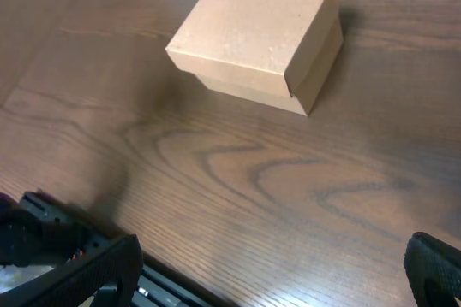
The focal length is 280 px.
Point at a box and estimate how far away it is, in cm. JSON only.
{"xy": [258, 46], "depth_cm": 32.6}
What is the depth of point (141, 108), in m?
0.526
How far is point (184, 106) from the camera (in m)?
0.485
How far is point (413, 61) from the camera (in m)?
0.361
